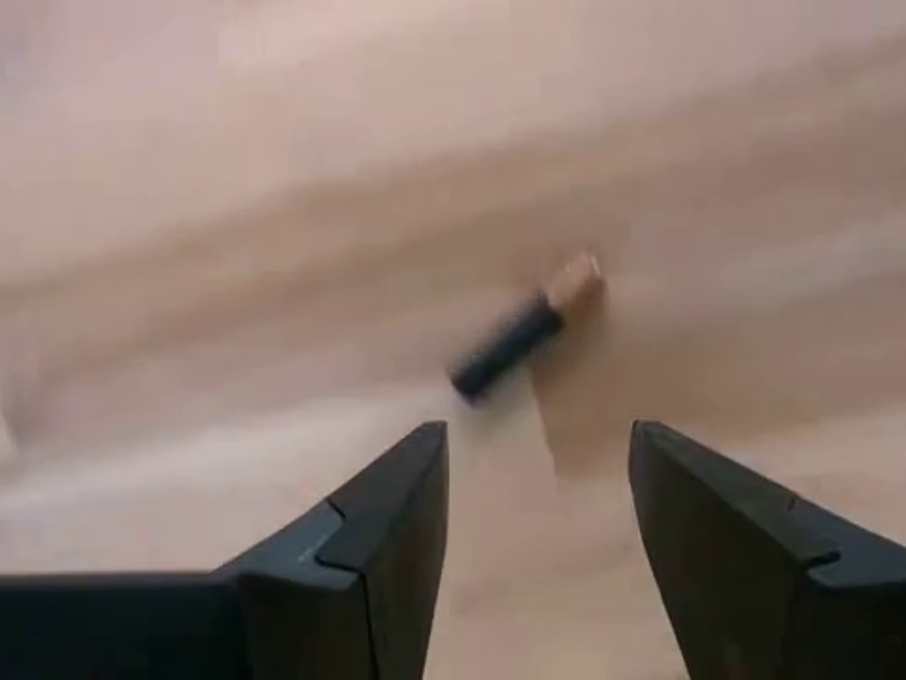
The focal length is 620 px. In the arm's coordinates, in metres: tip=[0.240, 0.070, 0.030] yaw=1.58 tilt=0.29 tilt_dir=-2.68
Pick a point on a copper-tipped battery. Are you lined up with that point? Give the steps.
Copper-tipped battery: pixel (561, 301)
Where the gripper would land: (557, 396)
Gap right in the picture ≈ 0.001 m
Gap up in the picture ≈ 0.024 m
Picture right, in the arm's axes = (cos(yaw), sin(yaw)) = (cos(1.58), sin(1.58)) = (-0.009, 1.000)
Picture up, in the arm's axes = (-sin(yaw), cos(yaw)) = (-1.000, -0.009)
Move = gap right × picture right + gap up × picture up = 0.001 × (-0.009, 1.000) + 0.024 × (-1.000, -0.009) = (-0.024, 0.001) m
Goal = tip + move = (0.240, 0.070) + (-0.024, 0.001) = (0.216, 0.071) m
Length of the move = √((-0.024)² + 0.001²) = 0.024 m
Lined up (within 0.02 m)? 0.024 ≥ 0.02, so no
